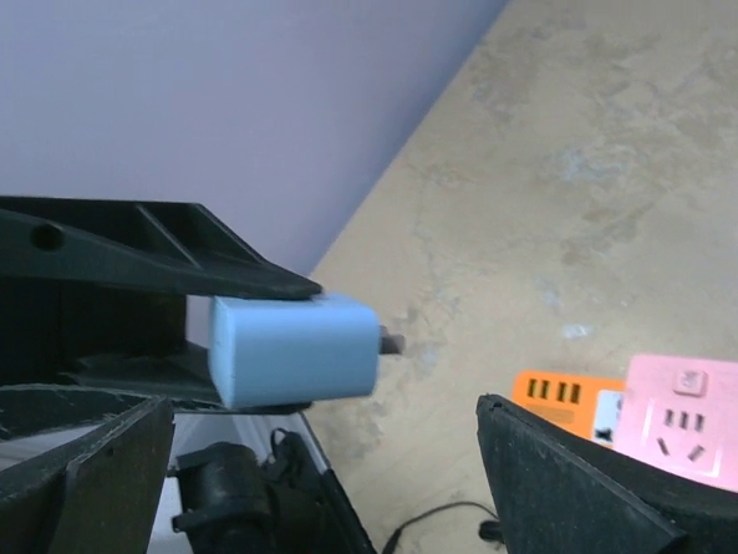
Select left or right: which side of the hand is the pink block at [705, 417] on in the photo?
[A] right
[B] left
[A] right
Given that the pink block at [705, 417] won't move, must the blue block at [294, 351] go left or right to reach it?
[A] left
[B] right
[B] right
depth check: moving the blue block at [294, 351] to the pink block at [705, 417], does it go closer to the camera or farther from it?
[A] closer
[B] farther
[B] farther
